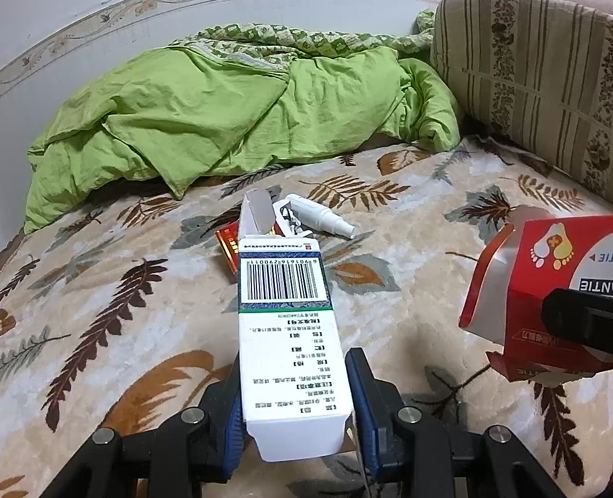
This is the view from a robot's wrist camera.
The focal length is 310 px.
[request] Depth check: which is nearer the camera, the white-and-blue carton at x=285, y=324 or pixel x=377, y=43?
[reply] The white-and-blue carton at x=285, y=324
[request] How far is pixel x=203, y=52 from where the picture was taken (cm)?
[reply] 57.6 cm
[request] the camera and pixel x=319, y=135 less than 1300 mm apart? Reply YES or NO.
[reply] YES
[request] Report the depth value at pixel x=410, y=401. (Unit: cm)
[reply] 16.3 cm
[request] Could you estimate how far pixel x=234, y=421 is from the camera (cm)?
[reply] 7.5 cm
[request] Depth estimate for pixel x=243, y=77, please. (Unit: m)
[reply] 0.575 m
